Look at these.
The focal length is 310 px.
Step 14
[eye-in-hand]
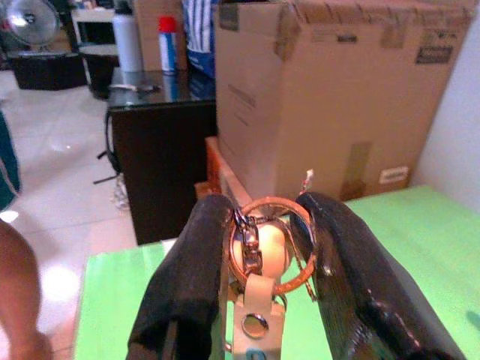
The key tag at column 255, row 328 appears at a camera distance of 3.4 inches.
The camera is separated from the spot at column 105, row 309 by 13.5 inches.
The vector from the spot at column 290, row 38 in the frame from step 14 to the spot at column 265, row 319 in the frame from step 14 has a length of 15.2 inches.
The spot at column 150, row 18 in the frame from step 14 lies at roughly 39.4 inches from the camera.
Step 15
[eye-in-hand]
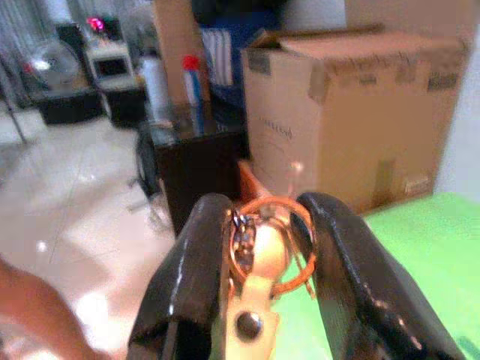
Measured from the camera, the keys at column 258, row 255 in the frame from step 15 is 3.5 inches away.
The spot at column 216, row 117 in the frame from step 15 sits 40.4 inches from the camera.
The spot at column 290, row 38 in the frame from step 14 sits 15.6 inches from the camera.
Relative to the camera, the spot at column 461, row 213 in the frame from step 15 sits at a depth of 24.2 inches.
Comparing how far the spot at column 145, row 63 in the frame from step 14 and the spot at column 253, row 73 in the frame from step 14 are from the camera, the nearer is the spot at column 253, row 73 in the frame from step 14.
